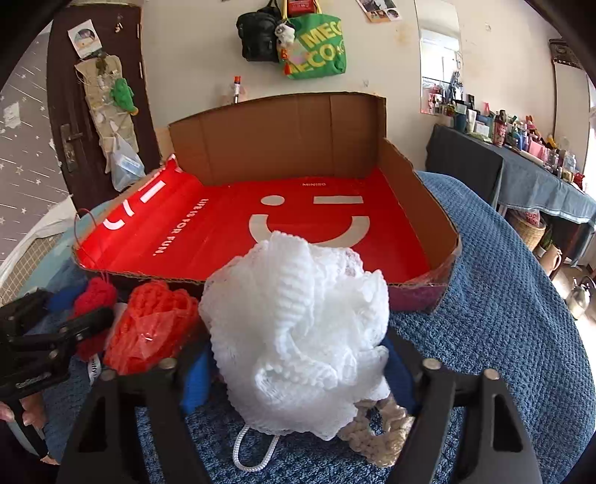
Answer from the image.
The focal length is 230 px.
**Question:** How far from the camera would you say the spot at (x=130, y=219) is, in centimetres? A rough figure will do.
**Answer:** 26 centimetres from the camera.

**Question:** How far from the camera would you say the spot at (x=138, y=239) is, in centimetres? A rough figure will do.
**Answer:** 25 centimetres from the camera.

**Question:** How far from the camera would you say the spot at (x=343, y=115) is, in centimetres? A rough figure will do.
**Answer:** 28 centimetres from the camera.

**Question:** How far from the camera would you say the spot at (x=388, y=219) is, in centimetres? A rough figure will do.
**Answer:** 23 centimetres from the camera.

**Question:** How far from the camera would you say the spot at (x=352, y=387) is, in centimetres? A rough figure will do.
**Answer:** 8 centimetres from the camera.

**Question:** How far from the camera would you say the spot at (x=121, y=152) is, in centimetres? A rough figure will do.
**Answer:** 85 centimetres from the camera.

